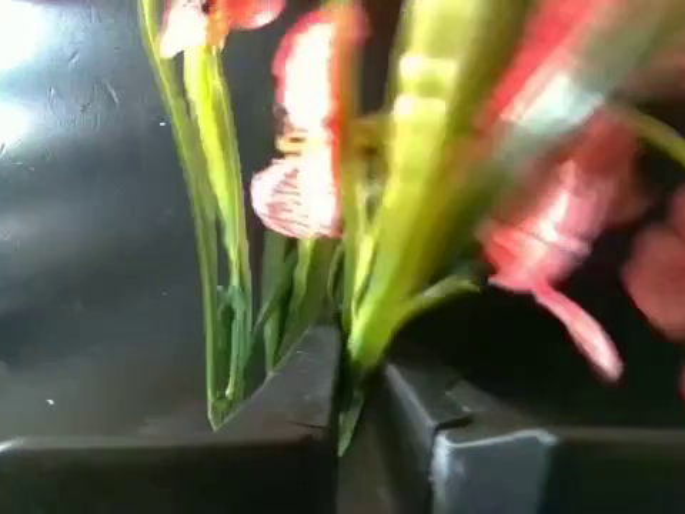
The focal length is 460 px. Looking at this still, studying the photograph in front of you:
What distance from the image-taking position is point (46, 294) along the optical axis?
0.19m

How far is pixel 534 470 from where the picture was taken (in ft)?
0.14

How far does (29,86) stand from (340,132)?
0.13m

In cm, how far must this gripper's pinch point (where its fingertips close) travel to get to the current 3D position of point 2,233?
18.0

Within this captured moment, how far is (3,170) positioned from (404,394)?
190mm

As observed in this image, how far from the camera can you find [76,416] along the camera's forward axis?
199mm

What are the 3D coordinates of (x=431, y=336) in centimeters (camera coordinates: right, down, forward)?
(2.0, 1.8, 10.7)

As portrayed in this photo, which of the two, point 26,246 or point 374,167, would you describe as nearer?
point 374,167

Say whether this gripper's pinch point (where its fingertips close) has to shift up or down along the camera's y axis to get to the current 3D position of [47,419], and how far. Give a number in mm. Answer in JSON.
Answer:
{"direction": "down", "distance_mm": 61}

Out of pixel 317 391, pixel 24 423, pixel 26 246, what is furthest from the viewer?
pixel 24 423

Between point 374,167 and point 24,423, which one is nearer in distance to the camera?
point 374,167

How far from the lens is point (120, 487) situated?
0.113 feet

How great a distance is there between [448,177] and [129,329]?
5.22 inches

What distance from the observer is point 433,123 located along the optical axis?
0.08m

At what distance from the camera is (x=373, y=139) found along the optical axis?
3.56 inches

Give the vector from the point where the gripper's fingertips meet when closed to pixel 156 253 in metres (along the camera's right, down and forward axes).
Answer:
(-0.065, -0.020, 0.037)

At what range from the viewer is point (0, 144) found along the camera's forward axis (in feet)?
0.58

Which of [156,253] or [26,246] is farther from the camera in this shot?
[26,246]

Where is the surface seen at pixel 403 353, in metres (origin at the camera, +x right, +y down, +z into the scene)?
(0.011, 0.018, 0.086)

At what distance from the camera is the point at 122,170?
0.476ft

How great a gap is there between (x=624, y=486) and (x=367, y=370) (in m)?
0.06

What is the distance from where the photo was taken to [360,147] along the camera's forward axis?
0.299ft

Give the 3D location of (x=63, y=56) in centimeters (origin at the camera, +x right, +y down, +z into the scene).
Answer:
(-9.0, -6.4, 14.2)

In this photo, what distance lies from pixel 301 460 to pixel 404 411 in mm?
45

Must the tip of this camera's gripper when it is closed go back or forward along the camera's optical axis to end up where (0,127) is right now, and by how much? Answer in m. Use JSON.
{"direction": "forward", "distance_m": 0.064}

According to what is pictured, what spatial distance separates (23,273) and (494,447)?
0.698ft

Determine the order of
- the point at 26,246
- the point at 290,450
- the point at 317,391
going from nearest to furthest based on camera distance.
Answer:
the point at 290,450 < the point at 317,391 < the point at 26,246
